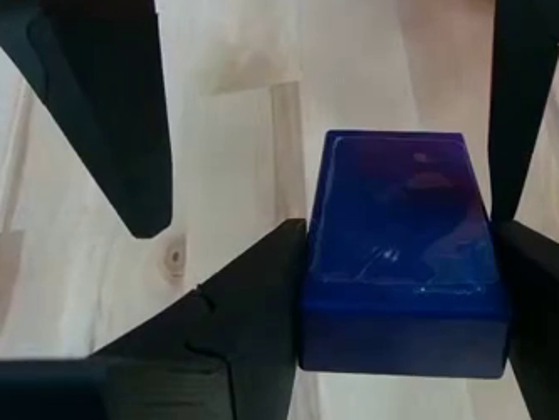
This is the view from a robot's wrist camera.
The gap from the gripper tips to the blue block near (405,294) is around 2.4 cm.
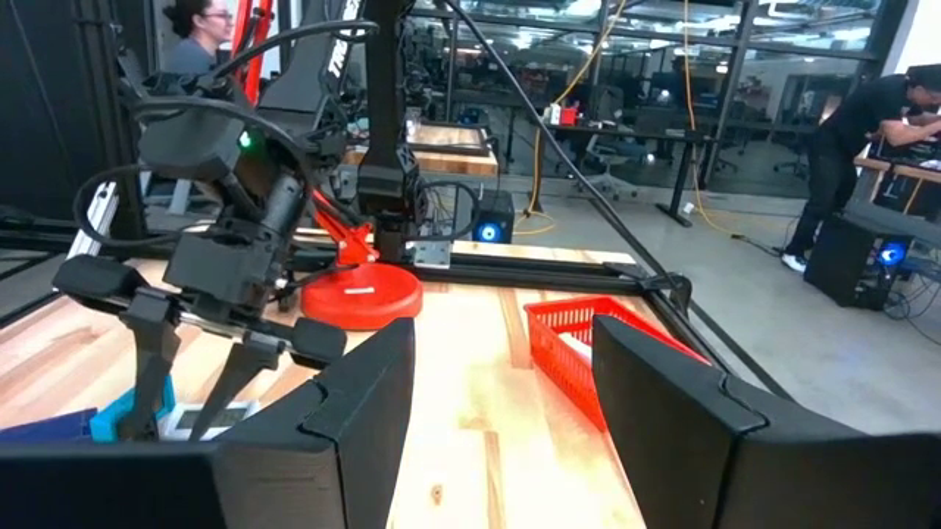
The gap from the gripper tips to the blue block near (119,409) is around 35.3 cm.
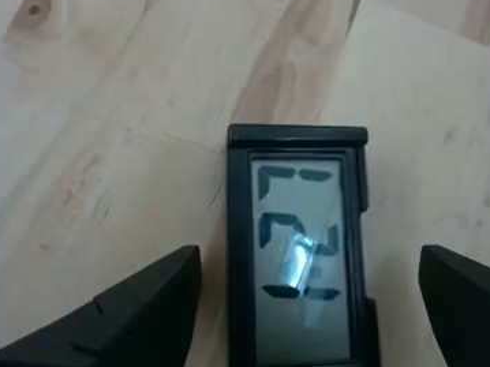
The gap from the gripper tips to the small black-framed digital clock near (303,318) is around 1.4 cm.
